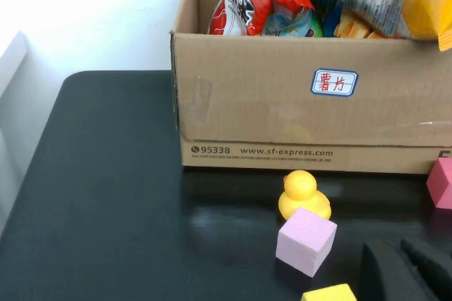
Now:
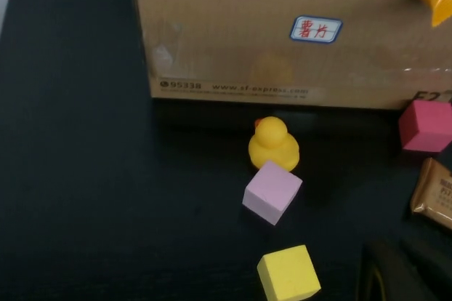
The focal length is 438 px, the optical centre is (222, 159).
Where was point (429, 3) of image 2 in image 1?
[434, 34]
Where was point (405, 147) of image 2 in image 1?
[437, 205]
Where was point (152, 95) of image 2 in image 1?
[183, 163]
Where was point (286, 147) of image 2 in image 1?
[317, 200]
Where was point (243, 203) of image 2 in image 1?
[277, 255]
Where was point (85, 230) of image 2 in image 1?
[113, 281]
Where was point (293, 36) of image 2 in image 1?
[314, 90]
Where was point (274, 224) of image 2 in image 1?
[311, 276]
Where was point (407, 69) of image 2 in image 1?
[425, 122]
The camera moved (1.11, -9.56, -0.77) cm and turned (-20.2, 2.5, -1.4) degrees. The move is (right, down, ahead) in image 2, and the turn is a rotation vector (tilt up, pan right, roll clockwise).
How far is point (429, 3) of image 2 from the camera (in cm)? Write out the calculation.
In image 1: (434, 34)
Lens distortion: small
Corrected for the turn = (434, 34) rotated by (20.2, -2.5, 1.4) degrees = (453, -149)
Parallax in y = -149 - 3 = -152 px
Pixels from centre = -149 - 159 = -308 px
Depth = (focal length * move down - pixels from centre * move ahead) / parallax = (438 * (-9.56) - (-308) * (-0.77)) / (-152) = (-4187.28 - 237.16) / (-152) = -4424.44 / (-152) = 29.1 cm
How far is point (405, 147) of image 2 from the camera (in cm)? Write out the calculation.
In image 1: (437, 205)
Lens distortion: small
Corrected for the turn = (437, 205) rotated by (20.2, -2.5, 1.4) degrees = (419, 54)
Parallax in y = 54 - 147 = -93 px
Pixels from centre = 54 - 159 = -105 px
Depth = (focal length * move down - pixels from centre * move ahead) / parallax = (438 * (-9.56) - (-105) * (-0.77)) / (-93) = (-4187.28 - 80.85) / (-93) = -4268.13 / (-93) = 45.9 cm
